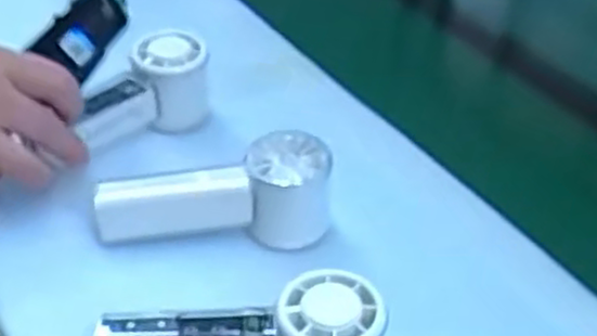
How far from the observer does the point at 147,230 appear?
52.4 centimetres

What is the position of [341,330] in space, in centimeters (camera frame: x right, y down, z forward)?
(2.2, 8.1, 41.5)

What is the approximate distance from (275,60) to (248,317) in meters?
0.360

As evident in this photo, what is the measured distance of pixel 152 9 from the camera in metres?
0.840

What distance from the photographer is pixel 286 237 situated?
1.765ft

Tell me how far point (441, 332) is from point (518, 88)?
662mm

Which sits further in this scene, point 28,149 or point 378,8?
point 378,8

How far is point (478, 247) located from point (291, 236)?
0.127 meters

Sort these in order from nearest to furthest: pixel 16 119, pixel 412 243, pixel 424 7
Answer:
pixel 16 119 < pixel 412 243 < pixel 424 7

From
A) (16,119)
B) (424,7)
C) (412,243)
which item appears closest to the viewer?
(16,119)

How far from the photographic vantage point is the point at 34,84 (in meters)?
0.507

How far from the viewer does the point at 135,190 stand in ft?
1.690

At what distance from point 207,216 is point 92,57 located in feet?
0.424

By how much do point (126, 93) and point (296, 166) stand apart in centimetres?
15.1

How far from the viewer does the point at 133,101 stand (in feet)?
1.956

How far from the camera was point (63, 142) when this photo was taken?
1.792ft

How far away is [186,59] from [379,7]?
0.515 metres

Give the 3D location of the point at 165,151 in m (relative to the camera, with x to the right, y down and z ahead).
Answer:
(-0.101, -0.013, 0.626)

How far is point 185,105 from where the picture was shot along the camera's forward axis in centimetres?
61.5

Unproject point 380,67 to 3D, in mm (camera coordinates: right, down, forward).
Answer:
(113, -137, 1141)

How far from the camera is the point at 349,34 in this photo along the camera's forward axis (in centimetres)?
111.6

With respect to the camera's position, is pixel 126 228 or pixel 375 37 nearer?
pixel 126 228

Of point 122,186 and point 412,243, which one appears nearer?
point 122,186
